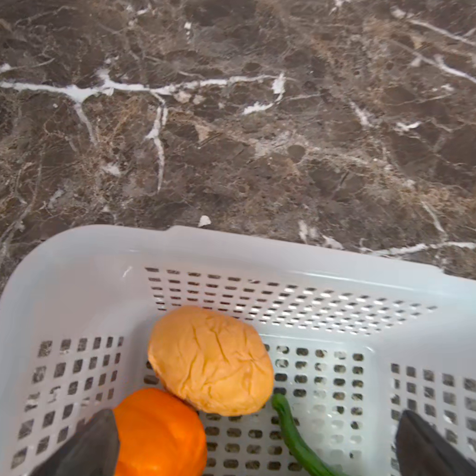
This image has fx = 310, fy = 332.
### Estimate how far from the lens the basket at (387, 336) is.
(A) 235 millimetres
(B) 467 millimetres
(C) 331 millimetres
(A) 235 millimetres

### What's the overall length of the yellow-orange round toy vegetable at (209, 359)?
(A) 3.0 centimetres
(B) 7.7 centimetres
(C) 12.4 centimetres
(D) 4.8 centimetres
(B) 7.7 centimetres

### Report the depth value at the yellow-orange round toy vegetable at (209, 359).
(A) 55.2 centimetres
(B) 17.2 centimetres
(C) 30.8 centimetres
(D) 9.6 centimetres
(B) 17.2 centimetres

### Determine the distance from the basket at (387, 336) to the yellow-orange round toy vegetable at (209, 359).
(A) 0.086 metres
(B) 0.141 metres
(B) 0.141 metres

